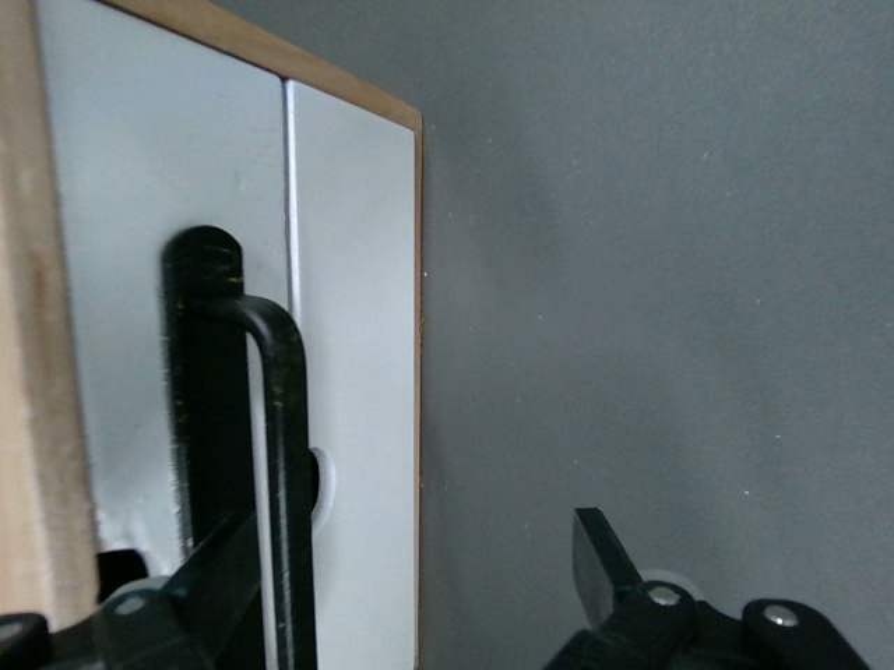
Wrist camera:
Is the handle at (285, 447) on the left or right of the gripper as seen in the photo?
Left.

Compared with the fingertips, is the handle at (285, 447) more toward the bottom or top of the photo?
Top.

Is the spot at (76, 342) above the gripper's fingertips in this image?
Yes.

